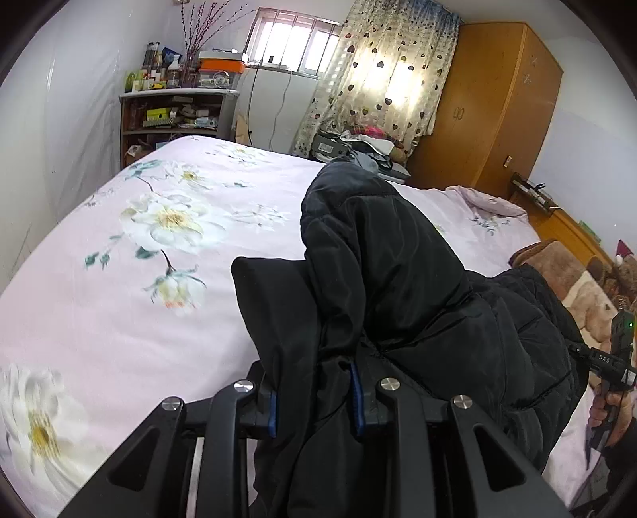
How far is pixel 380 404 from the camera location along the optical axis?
0.223 ft

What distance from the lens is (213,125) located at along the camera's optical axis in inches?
45.22

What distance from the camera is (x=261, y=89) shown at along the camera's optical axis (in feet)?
4.382

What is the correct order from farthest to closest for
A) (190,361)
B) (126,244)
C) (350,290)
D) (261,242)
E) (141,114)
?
(141,114)
(261,242)
(126,244)
(190,361)
(350,290)

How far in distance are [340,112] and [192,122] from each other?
1012 millimetres

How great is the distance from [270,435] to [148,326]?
245 mm

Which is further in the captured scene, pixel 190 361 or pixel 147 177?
pixel 147 177

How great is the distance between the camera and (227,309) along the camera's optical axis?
29.7 cm

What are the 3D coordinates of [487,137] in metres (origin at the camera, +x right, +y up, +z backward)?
(1.022, 0.802, -1.005)

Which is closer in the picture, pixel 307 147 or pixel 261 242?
pixel 261 242

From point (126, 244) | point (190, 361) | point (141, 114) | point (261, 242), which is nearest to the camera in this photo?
point (190, 361)

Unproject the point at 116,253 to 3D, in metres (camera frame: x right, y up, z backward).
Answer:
(-0.284, 0.029, -0.267)

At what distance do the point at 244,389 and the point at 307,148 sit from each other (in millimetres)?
1699

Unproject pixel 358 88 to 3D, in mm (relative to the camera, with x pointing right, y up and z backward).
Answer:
(320, 1320, -1366)

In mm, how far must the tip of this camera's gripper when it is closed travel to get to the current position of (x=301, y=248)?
325

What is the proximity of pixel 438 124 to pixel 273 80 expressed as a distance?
1.242 m

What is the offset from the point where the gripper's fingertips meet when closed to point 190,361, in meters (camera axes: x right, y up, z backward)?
(-0.133, -0.060, -0.097)

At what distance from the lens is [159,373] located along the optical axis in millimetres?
200

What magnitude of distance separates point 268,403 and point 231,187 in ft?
1.864

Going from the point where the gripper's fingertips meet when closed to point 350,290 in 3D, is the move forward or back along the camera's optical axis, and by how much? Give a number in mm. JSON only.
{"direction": "back", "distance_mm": 36}

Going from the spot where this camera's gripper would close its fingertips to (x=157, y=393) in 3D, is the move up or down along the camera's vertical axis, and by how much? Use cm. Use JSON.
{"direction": "down", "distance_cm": 8.4}

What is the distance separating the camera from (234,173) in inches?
24.23

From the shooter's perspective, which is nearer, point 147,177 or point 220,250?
point 220,250

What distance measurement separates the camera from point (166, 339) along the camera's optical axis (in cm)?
23.2

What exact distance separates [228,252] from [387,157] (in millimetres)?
1477

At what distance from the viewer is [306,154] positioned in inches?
60.64

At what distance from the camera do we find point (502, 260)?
2.662ft
